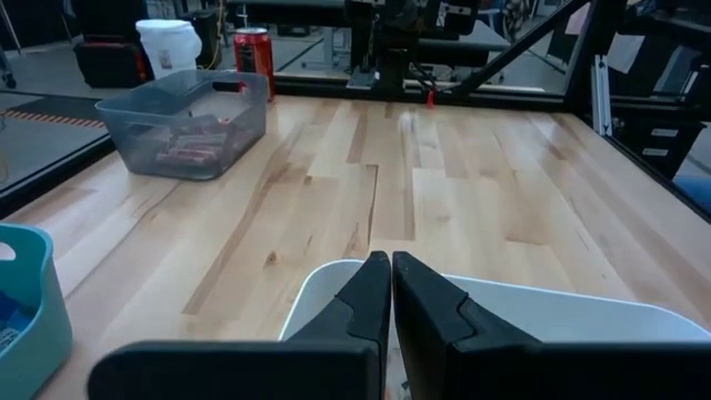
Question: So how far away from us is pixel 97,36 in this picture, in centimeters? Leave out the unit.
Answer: 360.0

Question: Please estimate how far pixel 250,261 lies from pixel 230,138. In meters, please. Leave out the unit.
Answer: 0.193

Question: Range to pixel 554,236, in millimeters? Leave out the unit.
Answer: 358

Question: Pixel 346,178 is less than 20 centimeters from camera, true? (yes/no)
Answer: No

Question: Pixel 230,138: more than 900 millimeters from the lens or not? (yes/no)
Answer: No

